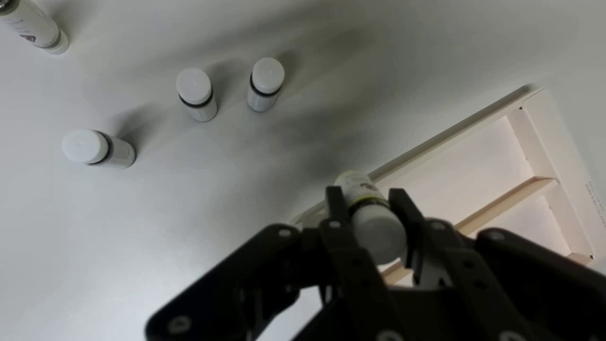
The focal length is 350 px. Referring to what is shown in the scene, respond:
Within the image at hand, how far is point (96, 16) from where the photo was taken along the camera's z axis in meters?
0.285

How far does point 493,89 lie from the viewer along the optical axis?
362 millimetres

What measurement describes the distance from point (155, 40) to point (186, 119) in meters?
0.071

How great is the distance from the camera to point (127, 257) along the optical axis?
28.6 centimetres

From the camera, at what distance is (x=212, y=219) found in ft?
0.988

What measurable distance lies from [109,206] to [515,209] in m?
0.371

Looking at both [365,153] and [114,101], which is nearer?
[114,101]

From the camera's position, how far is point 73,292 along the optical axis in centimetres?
27.7

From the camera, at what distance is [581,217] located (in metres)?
0.351

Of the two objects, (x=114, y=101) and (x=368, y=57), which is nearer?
(x=114, y=101)

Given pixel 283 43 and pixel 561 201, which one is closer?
pixel 283 43

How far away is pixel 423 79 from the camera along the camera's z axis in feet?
1.138

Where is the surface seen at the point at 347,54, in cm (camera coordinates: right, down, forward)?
(4.1, -11.2, 33.1)

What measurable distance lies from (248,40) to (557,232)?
37.3cm

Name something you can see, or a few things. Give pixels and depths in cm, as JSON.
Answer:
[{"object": "white cylindrical bottle", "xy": [372, 219], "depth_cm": 13.9}]

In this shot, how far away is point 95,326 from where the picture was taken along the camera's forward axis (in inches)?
11.01

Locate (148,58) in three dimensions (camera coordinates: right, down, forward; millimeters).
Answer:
(-131, -95, 293)

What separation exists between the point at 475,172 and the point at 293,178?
187 mm
